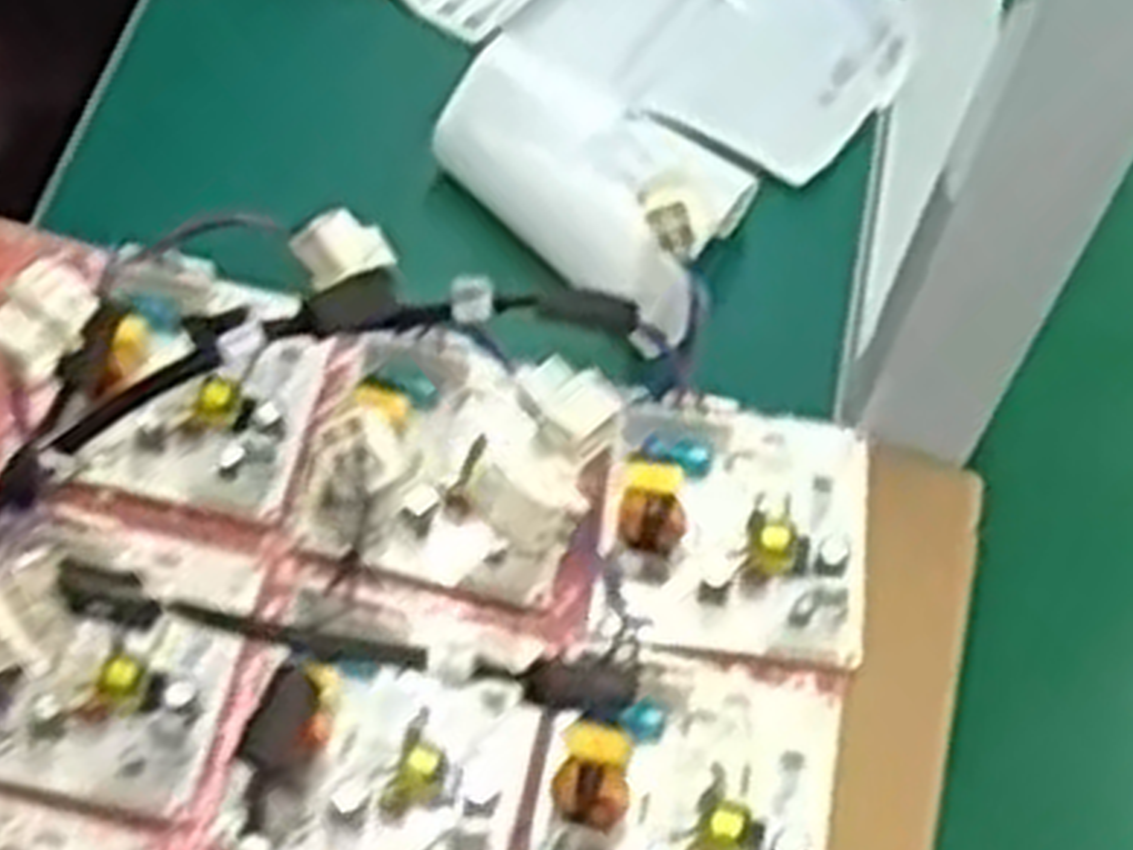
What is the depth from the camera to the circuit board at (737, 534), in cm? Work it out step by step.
Edge pixels: (729, 402), (729, 655)
Physical span across the line of sight ≈ 8.1 cm
Span in the image = 655 - 402 = 253 px
Focal length ≈ 1860 px
Distance from the camera = focal length × physical span / span in the image = 1860 × 8.1 / 253 = 59.5 cm
